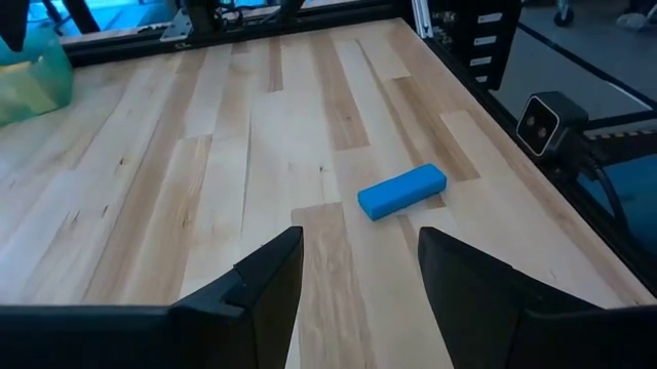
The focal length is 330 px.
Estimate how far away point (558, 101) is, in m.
0.29
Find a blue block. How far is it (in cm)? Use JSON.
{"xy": [397, 193], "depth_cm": 27.8}
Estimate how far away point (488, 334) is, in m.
0.07
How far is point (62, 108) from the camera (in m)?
0.48
